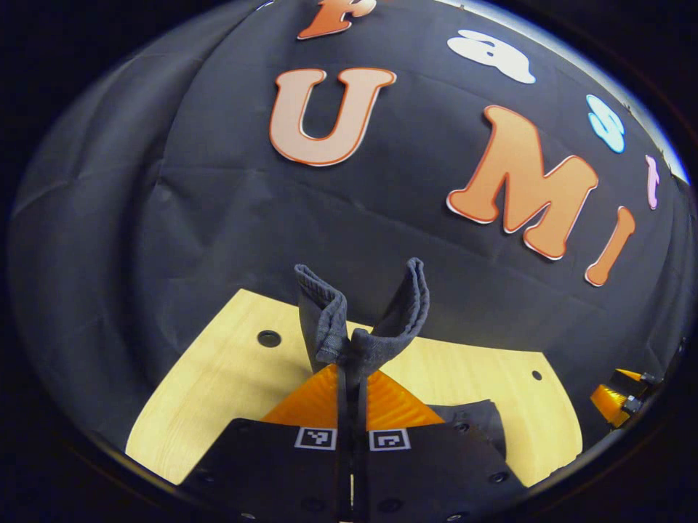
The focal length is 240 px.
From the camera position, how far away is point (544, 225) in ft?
1.397

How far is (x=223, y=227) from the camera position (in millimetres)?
626

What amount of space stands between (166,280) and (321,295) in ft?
2.539

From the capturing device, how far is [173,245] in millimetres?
633

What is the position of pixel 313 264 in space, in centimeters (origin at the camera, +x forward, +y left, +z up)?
(62.9, 9.6, -1.0)

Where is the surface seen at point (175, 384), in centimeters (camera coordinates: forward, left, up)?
(29.5, 34.0, -26.9)

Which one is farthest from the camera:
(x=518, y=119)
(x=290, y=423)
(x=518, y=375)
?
(x=518, y=375)

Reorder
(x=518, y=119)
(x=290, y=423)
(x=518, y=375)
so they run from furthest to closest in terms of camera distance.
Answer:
(x=518, y=375) → (x=518, y=119) → (x=290, y=423)

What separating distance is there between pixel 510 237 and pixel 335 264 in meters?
0.463

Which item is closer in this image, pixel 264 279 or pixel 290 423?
pixel 290 423

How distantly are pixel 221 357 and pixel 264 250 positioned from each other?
36.1 cm

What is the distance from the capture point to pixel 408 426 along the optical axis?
70 mm

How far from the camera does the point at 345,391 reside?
10.3 cm

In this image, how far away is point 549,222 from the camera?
418 millimetres

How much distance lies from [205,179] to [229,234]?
8.20 inches

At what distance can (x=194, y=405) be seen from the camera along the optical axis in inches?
10.78

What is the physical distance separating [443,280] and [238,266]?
2.011 feet

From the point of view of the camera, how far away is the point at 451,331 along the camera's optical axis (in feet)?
2.133

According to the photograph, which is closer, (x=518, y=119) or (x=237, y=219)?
(x=518, y=119)

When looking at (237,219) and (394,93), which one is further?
(237,219)

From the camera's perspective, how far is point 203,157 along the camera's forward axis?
1.709 feet

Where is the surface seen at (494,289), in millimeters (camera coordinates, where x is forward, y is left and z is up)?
(550, -401, -86)

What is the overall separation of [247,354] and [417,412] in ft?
1.567
